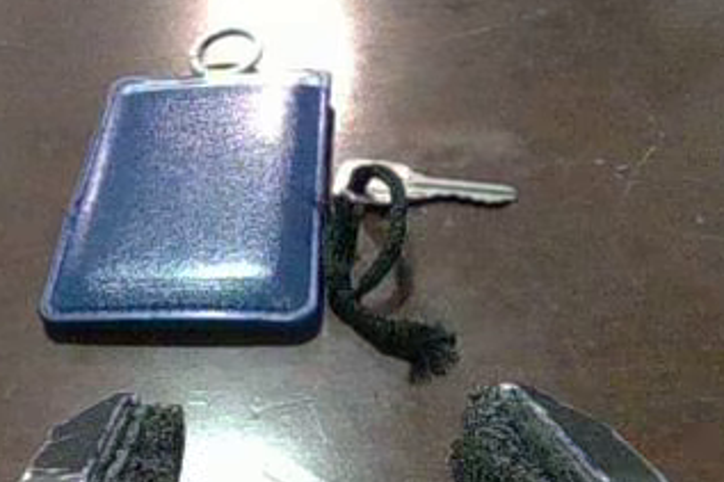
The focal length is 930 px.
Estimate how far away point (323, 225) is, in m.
0.243
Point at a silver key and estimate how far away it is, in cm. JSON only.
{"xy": [423, 188], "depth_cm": 25.6}
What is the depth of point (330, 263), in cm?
23.5
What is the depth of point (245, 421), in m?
0.212
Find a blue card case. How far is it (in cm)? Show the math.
Location: (190, 234)
Opposite edges: (74, 200), (320, 206)
Size in pixels = √((320 - 74)² + (206 - 200)²) = 246 px
Real size ≈ 6.8 cm
Depth = focal length · real size / size in pixels = 930 · 6.8 / 246 = 25.7 cm
